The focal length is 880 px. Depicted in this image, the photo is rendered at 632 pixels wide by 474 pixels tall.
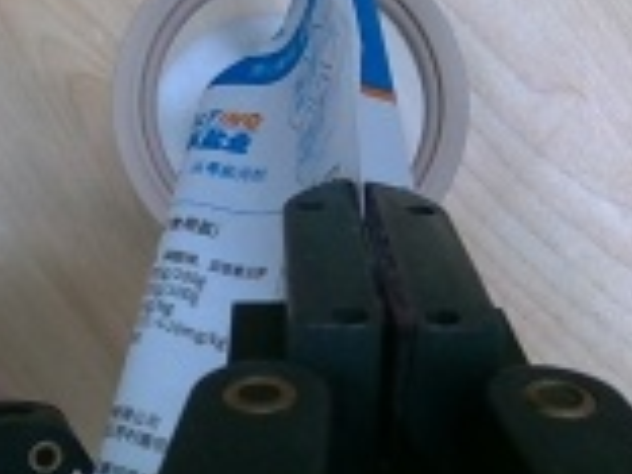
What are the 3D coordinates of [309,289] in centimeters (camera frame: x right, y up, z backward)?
(-0.1, -0.5, -8.8)

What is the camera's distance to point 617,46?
0.299 m

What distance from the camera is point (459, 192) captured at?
292 millimetres

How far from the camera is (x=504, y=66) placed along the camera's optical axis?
29.5cm

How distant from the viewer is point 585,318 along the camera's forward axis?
0.296 m

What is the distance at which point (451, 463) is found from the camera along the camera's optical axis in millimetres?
84

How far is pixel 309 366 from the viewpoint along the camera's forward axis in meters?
0.082

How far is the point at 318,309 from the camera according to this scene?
8.4 centimetres

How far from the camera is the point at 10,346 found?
27.6cm

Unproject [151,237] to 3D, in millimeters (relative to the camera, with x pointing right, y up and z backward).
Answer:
(-53, 0, -282)

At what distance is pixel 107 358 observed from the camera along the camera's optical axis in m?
0.280
